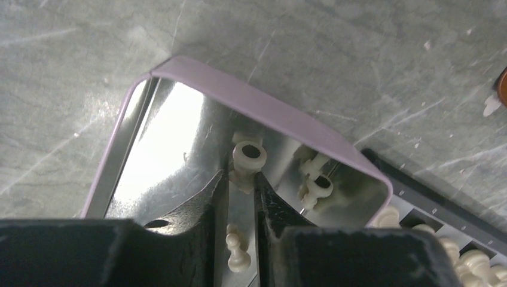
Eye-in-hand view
**Question:** In this picture, how far from the camera is the metal tray at x=192, y=110?
[1] 19 mm
[2] 36 mm
[3] 70 mm
[4] 135 mm
**Answer:** 4

**Question:** Please report the distance between the fingertips and the white pawn at x=240, y=260.
[1] 30 mm
[2] 62 mm
**Answer:** 2

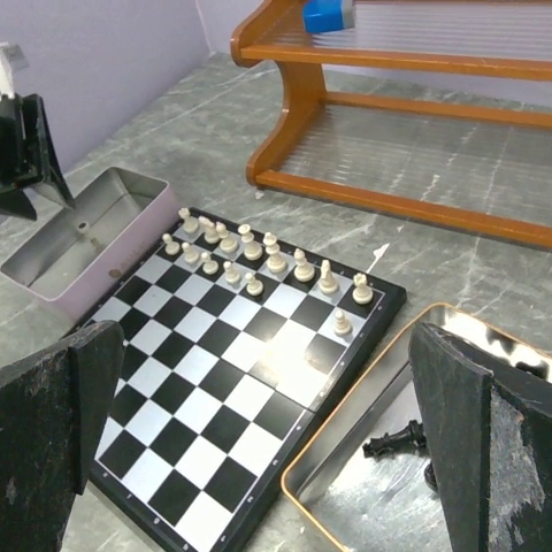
**Question:** In this picture, how far from the camera is the metal tray at x=365, y=497?
[1] 712 mm
[2] 363 mm
**Answer:** 2

**Question:** Please report the distance between the fingertips and the board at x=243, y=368.
[1] 878 mm
[2] 297 mm
[3] 510 mm
[4] 172 mm
**Answer:** 2

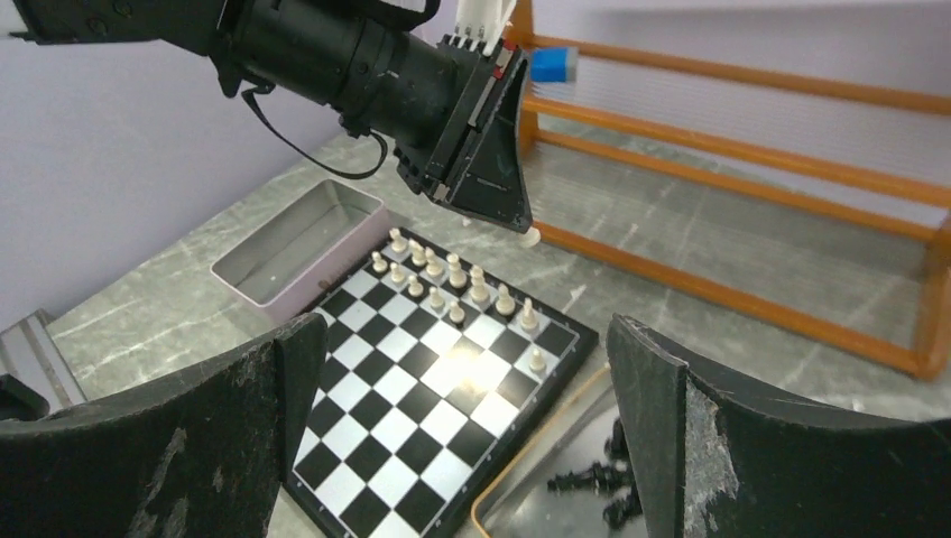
**Question:** In this picture, how far from the camera is the small cream plastic pawn at x=381, y=266?
[1] 340 mm
[2] 562 mm
**Answer:** 2

**Question:** Please report the distance between the fingertips and the board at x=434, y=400.
[1] 316 mm
[2] 171 mm
**Answer:** 1

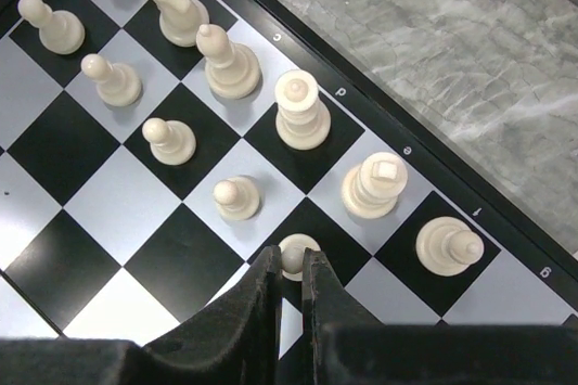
**Question:** In this picture, how far from the camera is the board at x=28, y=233?
[1] 85 mm
[2] 171 mm
**Answer:** 2

**Question:** Please report the distance between the fingertips and the white pawn at x=60, y=26.
[1] 121 mm
[2] 86 mm
[3] 61 mm
**Answer:** 1

